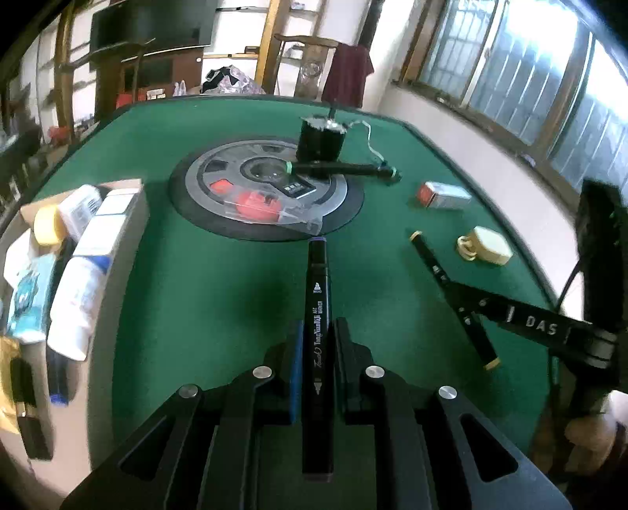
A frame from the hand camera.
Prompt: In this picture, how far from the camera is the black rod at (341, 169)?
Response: 28.3 cm

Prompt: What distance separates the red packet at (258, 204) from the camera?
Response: 23.0 cm

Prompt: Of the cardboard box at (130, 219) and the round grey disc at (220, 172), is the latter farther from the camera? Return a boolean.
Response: True

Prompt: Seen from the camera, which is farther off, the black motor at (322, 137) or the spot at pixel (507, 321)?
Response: The black motor at (322, 137)

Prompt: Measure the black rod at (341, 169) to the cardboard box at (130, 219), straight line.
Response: 24.0 cm

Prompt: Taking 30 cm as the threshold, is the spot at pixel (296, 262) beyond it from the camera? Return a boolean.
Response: False

